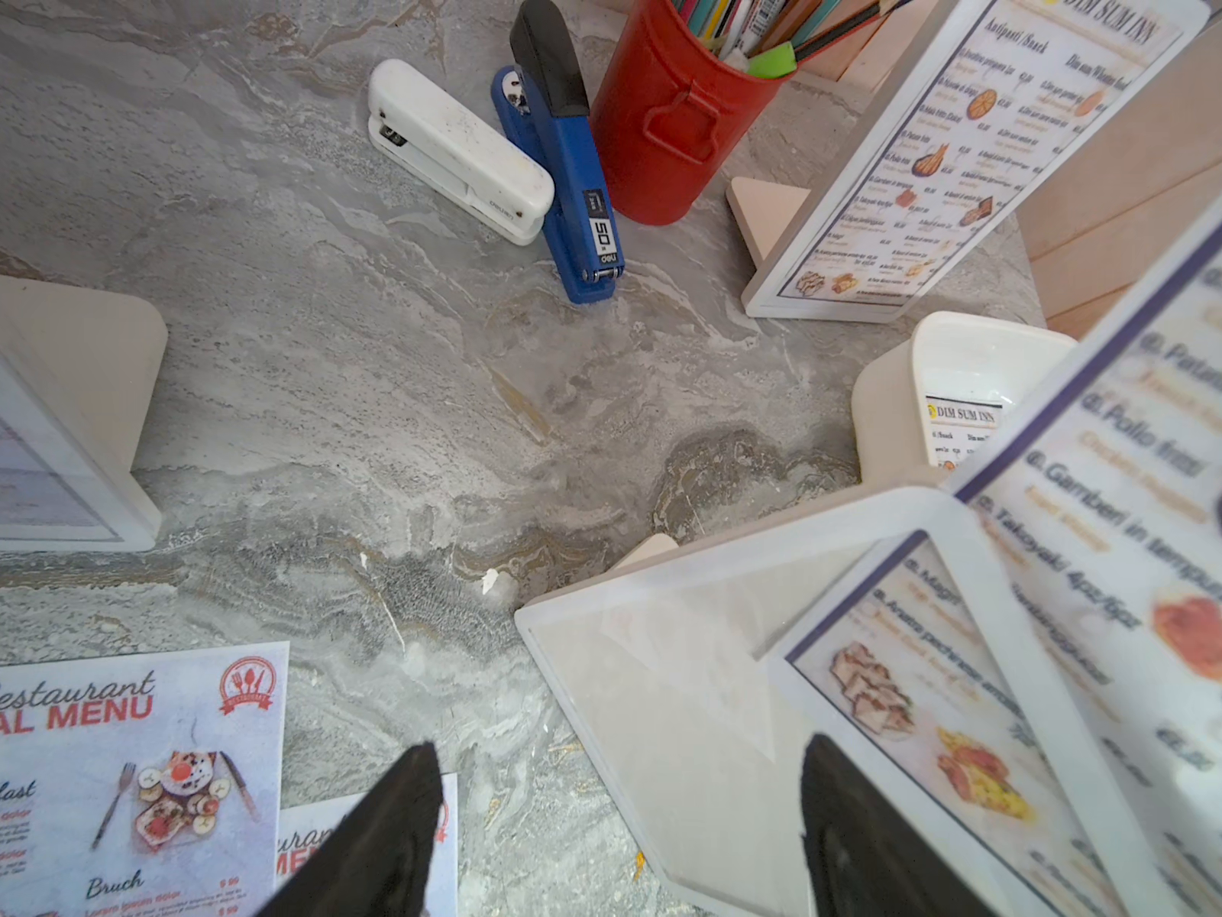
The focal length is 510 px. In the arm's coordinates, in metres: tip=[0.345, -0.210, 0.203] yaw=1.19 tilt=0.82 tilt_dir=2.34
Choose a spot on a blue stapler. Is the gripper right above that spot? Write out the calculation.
Blue stapler: at (538, 90)
Where the gripper would land: (473, 668)
Offset right in the picture ~ 0.008 m
Offset up in the picture ~ 0.291 m
Picture right, in the arm's axes = (cos(yaw), sin(yaw)) = (cos(1.19), sin(1.19)) = (0.372, 0.928)
Picture up, in the arm's axes = (-sin(yaw), cos(yaw)) = (-0.928, 0.372)
Move = offset right * picture right + offset up * picture up = 0.008 * (0.372, 0.928) + 0.291 * (-0.928, 0.372) = (-0.267, 0.116) m
Goal = tip + move = (0.345, -0.210) + (-0.267, 0.116) = (0.078, -0.094) m
Distance to move = sqrt((-0.267)**2 + 0.116**2) = 0.291 m
Lined up (within 0.02 m)? 0.291 >= 0.02, so no
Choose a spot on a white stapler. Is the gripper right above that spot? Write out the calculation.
White stapler: at (431, 135)
Where the gripper would land: (473, 668)
Offset right in the picture ~ -0.045 m
Offset up in the picture ~ 0.250 m
Picture right, in the arm's axes = (cos(yaw), sin(yaw)) = (cos(1.19), sin(1.19)) = (0.372, 0.928)
Picture up, in the arm's axes = (-sin(yaw), cos(yaw)) = (-0.928, 0.372)
Move = offset right * picture right + offset up * picture up = -0.045 * (0.372, 0.928) + 0.250 * (-0.928, 0.372) = (-0.249, 0.051) m
Goal = tip + move = (0.345, -0.210) + (-0.249, 0.051) = (0.096, -0.159) m
Distance to move = sqrt((-0.249)**2 + 0.051**2) = 0.254 m
Lined up (within 0.02 m)? 0.254 >= 0.02, so no
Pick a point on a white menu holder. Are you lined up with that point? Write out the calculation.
White menu holder: at (29, 364)
Where the gripper would land: (473, 668)
Offset right in the picture ~ -0.132 m
Offset up in the picture ~ 0.083 m
Picture right, in the arm's axes = (cos(yaw), sin(yaw)) = (cos(1.19), sin(1.19)) = (0.372, 0.928)
Picture up, in the arm's axes = (-sin(yaw), cos(yaw)) = (-0.928, 0.372)
Move = offset right * picture right + offset up * picture up = -0.132 * (0.372, 0.928) + 0.083 * (-0.928, 0.372) = (-0.126, -0.092) m
Goal = tip + move = (0.345, -0.210) + (-0.126, -0.092) = (0.219, -0.302) m
Distance to move = sqrt((-0.126)**2 + (-0.092)**2) = 0.156 m
Lined up (within 0.02 m)? 0.156 >= 0.02, so no
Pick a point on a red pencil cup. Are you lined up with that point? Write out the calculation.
Red pencil cup: at (675, 106)
Where the gripper would land: (473, 668)
Offset right in the picture ~ 0.071 m
Offset up in the picture ~ 0.264 m
Picture right, in the arm's axes = (cos(yaw), sin(yaw)) = (cos(1.19), sin(1.19)) = (0.372, 0.928)
Picture up, in the arm's axes = (-sin(yaw), cos(yaw)) = (-0.928, 0.372)
Move = offset right * picture right + offset up * picture up = 0.071 * (0.372, 0.928) + 0.264 * (-0.928, 0.372) = (-0.219, 0.164) m
Goal = tip + move = (0.345, -0.210) + (-0.219, 0.164) = (0.126, -0.046) m
Distance to move = sqrt((-0.219)**2 + 0.164**2) = 0.274 m
Lined up (within 0.02 m)? 0.274 >= 0.02, so no
